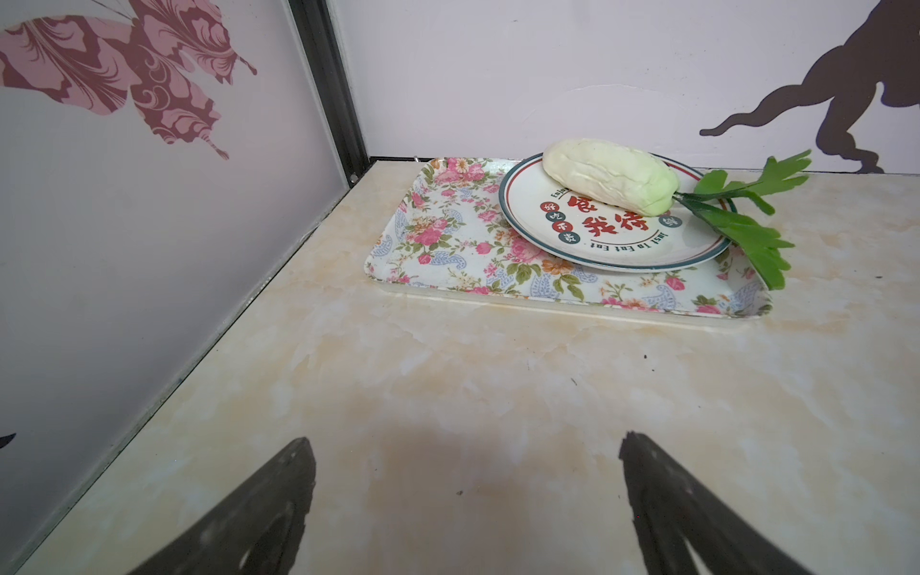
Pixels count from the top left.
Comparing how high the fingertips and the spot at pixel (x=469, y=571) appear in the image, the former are higher.
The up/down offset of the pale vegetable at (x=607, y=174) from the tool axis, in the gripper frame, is 0.034 meters up.
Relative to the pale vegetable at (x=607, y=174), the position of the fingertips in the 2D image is lower.
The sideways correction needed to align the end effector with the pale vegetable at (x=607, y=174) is 0.128 meters right.
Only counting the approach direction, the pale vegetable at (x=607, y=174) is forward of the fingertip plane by 0.233 meters.
